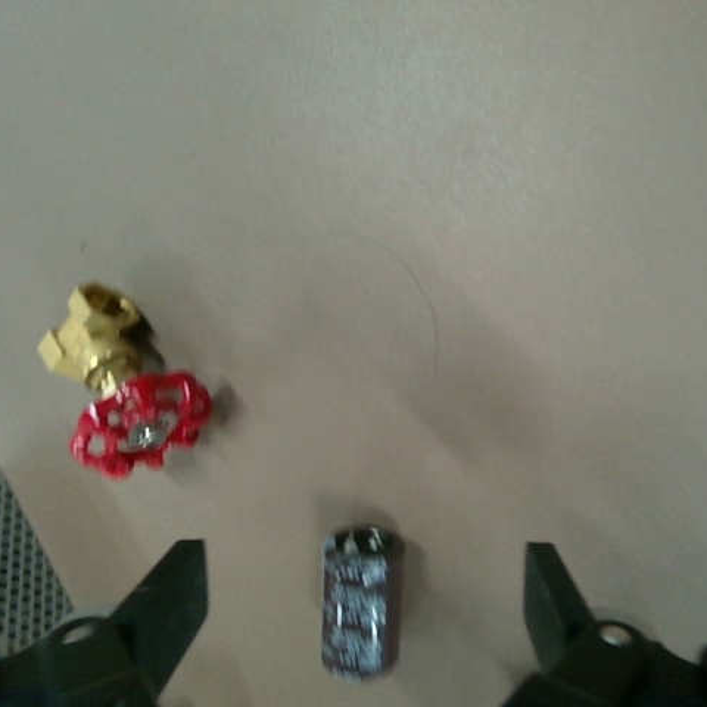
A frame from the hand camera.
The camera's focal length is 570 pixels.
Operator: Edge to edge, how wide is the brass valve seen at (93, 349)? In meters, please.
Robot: Maybe 0.033 m.
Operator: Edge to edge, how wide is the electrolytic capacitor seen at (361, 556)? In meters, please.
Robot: Maybe 0.027 m.
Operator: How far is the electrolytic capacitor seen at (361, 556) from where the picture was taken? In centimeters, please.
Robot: About 20.1 cm.
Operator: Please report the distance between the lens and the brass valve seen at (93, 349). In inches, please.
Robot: Around 8.6 in.
